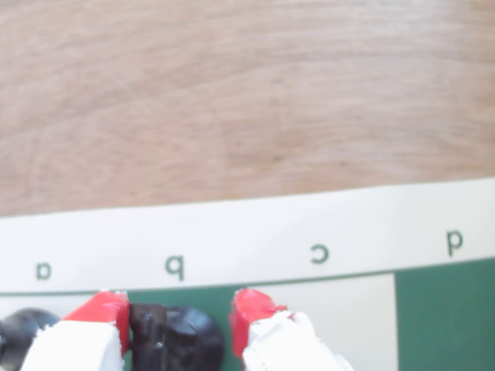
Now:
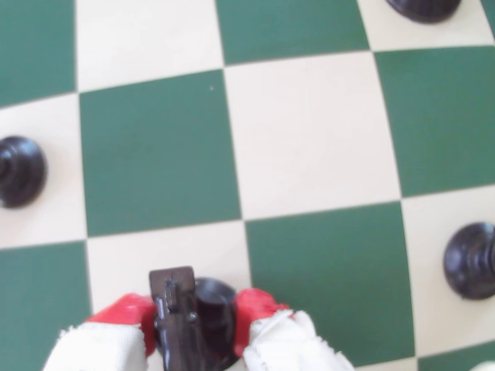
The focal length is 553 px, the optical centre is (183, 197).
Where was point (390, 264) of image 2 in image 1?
out of view
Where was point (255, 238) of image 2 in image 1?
out of view
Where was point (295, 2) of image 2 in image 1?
[469, 342]
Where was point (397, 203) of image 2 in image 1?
out of view
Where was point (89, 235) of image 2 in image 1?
out of view
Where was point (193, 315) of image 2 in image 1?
on the gripper
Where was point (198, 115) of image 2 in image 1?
out of view
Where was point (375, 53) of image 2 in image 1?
out of view
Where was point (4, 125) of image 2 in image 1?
out of view
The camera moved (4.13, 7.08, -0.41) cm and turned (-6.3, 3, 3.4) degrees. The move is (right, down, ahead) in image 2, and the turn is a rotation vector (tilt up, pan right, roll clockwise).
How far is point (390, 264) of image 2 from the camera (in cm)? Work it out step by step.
In image 1: out of view, so can't triangulate
Depth by eye ≈ 11.8 cm
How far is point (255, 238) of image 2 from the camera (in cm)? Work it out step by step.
In image 1: out of view, so can't triangulate
Depth by eye ≈ 12.5 cm
